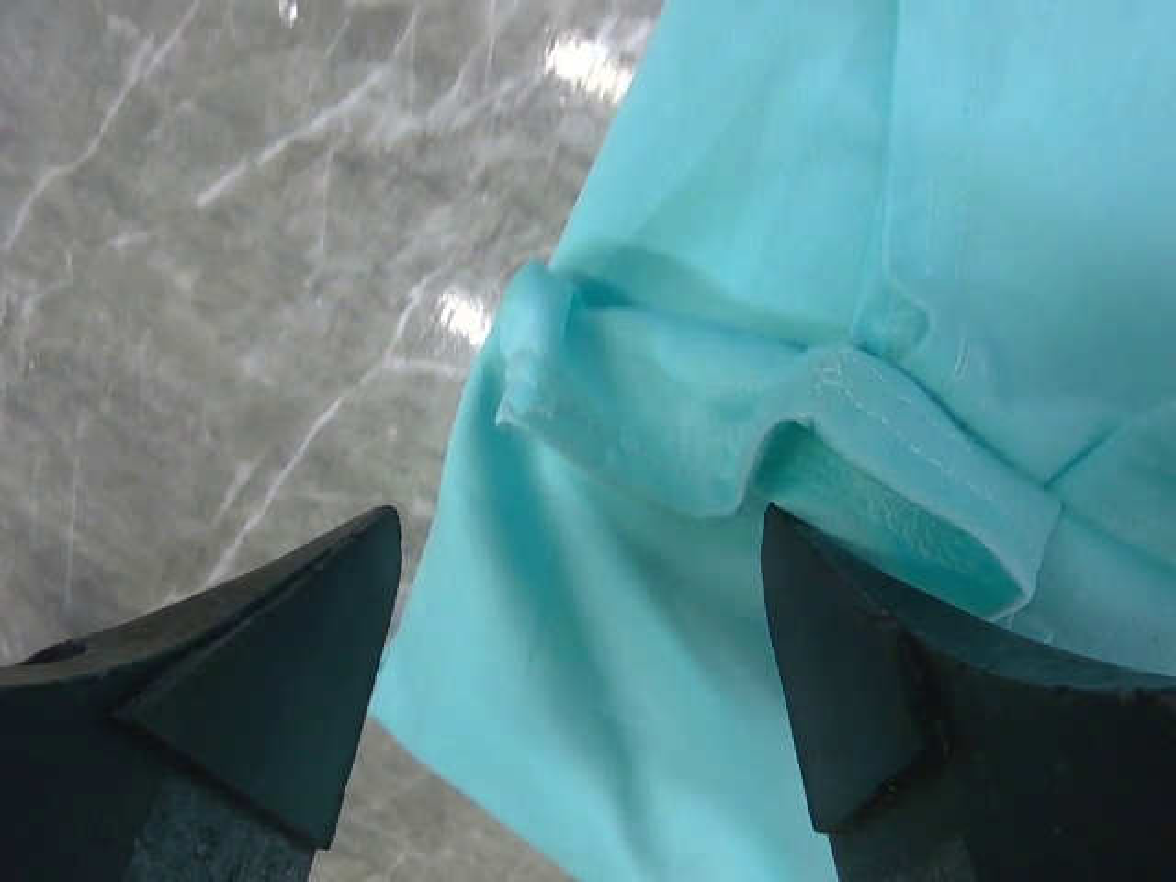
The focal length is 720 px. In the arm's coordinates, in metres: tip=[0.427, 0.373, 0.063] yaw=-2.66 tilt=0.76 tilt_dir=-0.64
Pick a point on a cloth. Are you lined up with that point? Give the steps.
Cloth: pixel (855, 289)
Spot straight below the gripper: (620, 496)
Gap right in the picture ≈ 0.049 m
Gap up in the picture ≈ 0.048 m
Picture right, in the arm's axes = (cos(yaw), sin(yaw)) = (cos(-2.66), sin(-2.66)) = (-0.886, -0.463)
Picture up, in the arm's axes = (-sin(yaw), cos(yaw)) = (0.463, -0.886)
Move = gap right * picture right + gap up * picture up = 0.049 * (-0.886, -0.463) + 0.048 * (0.463, -0.886) = (-0.021, -0.065) m
Target = tip + move = (0.427, 0.373) + (-0.021, -0.065) = (0.406, 0.308) m
Length of the move = sqrt((-0.021)^2 + (-0.065)^2) = 0.068 m
Lined up (within 0.02 m)? 0.068 >= 0.02, so no
